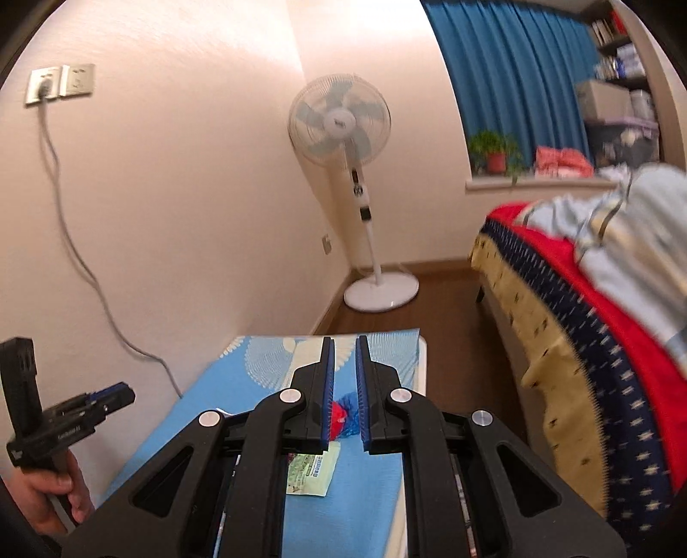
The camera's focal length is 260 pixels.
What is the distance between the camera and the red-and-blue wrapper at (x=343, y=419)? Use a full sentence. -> The distance from the camera to the red-and-blue wrapper at (x=343, y=419) comes out to 34.1 centimeters.
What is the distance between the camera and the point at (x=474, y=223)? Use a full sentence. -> The distance from the camera to the point at (x=474, y=223) comes out to 131.8 centimeters.
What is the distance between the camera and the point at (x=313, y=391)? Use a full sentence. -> The distance from the camera to the point at (x=313, y=391) comes out to 8.5 centimeters.
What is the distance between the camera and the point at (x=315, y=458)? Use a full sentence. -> The distance from the camera to the point at (x=315, y=458) comes out to 30.4 centimeters.
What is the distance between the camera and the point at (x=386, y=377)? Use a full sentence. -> The distance from the camera to the point at (x=386, y=377) comes out to 9.1 centimeters.
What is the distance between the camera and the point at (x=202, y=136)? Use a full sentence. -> The distance from the camera to the point at (x=202, y=136) comes out to 54.8 centimeters.
